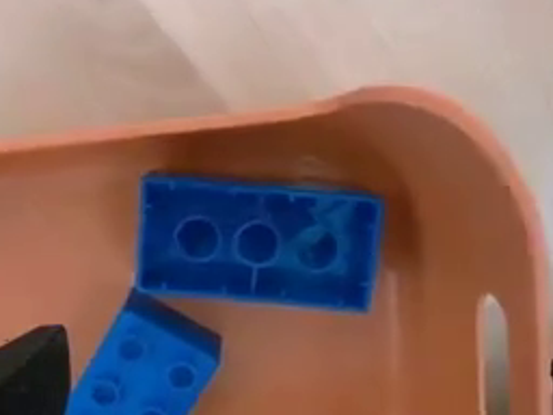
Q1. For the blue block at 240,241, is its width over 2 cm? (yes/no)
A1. Yes.

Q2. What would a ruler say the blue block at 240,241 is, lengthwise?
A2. It measures roughly 6.3 cm.

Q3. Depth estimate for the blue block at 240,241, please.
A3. 18.5 cm or so.

